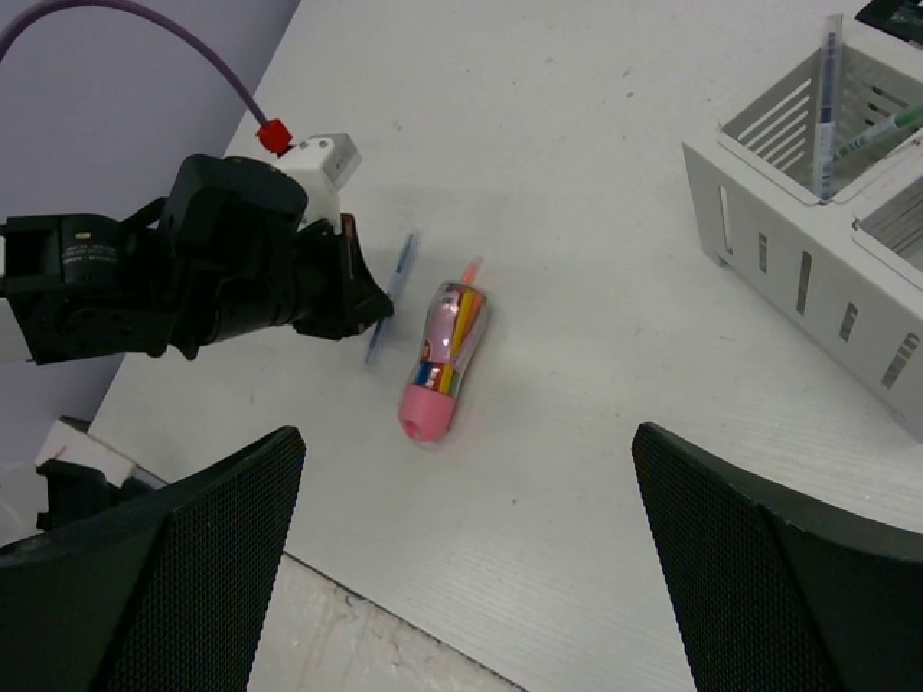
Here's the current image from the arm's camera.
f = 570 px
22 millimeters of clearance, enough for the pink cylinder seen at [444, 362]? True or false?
False
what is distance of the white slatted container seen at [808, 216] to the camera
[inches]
10.9 inches
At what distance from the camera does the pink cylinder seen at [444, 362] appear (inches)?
18.0 inches
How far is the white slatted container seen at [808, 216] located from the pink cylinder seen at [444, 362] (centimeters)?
27.2 centimeters
